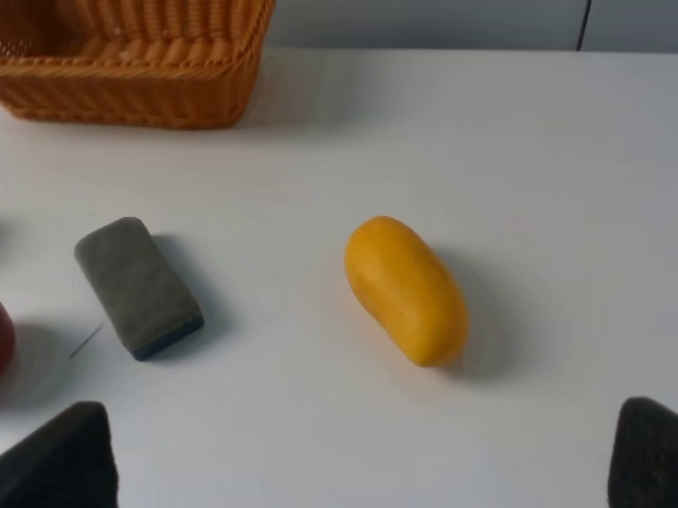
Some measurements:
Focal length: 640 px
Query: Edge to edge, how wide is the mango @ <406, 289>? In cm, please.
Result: 5.5 cm.
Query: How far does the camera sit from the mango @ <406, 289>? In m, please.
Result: 0.392 m.
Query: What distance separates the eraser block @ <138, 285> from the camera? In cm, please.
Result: 44.4 cm.
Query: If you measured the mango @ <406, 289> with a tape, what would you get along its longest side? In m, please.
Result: 0.106 m.
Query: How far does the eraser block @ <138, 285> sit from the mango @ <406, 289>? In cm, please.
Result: 18.6 cm.
